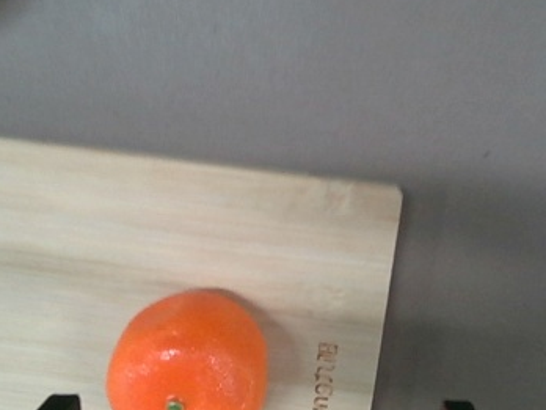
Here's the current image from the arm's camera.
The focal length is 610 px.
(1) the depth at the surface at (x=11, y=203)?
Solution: Around 12.5 inches.
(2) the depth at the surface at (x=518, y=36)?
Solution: Around 11.6 inches.
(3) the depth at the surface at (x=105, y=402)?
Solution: Around 13.1 inches.
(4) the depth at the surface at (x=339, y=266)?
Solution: Around 12.1 inches.
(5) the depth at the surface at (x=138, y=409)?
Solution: Around 10.6 inches.
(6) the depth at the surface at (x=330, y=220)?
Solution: Around 11.9 inches.
